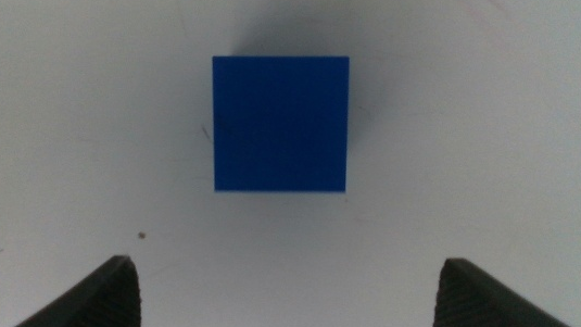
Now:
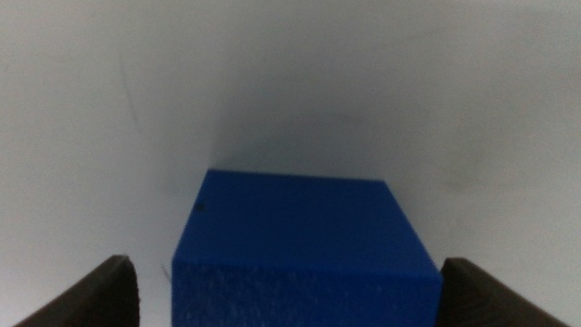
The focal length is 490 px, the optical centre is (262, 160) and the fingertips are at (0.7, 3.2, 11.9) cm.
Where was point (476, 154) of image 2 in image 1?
[390, 37]
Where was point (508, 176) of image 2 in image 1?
[413, 50]
